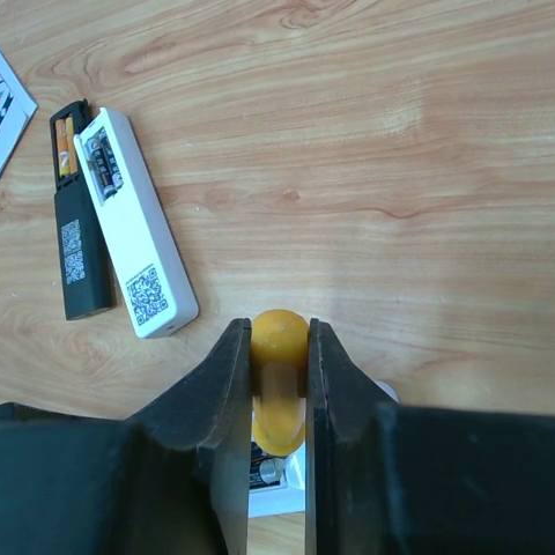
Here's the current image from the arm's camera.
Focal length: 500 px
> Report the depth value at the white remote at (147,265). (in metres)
Roughly 0.281 metres.
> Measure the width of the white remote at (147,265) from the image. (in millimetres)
Maybe 39 millimetres.
